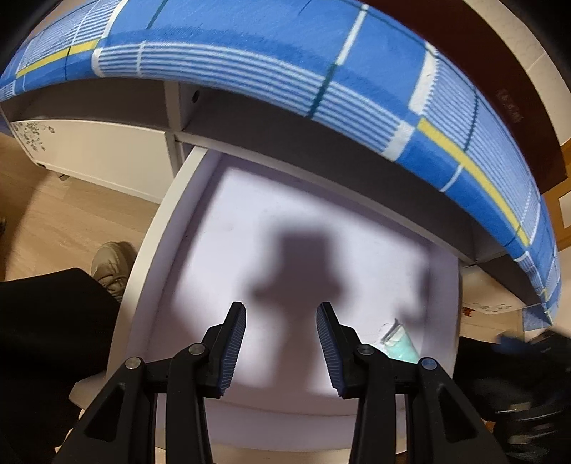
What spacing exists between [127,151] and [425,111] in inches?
11.59

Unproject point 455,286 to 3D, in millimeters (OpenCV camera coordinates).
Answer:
(285, 64, 275)

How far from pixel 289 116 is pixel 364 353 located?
26.0 cm

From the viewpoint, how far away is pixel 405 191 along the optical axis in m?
0.25

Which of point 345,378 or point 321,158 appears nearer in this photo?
point 345,378

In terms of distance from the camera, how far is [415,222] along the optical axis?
0.24 metres

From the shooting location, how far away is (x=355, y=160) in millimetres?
239

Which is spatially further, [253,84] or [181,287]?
[181,287]

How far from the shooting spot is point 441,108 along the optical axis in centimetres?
6.9

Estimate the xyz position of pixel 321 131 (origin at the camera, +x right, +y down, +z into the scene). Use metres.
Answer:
(0.048, -0.143, 0.240)

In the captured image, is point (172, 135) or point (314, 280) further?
point (314, 280)

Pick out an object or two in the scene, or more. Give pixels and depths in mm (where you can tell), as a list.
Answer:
- dark headboard (481,64)
- blue plaid blanket (250,36)
- white drawer (157,250): 176 mm
- wooden floor (71,200)

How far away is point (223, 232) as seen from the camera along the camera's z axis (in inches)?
10.45

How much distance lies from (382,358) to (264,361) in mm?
197

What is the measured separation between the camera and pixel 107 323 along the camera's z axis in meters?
0.20

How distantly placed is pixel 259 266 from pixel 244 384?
14.6cm

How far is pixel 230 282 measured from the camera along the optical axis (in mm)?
251

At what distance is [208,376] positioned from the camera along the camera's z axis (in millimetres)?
65
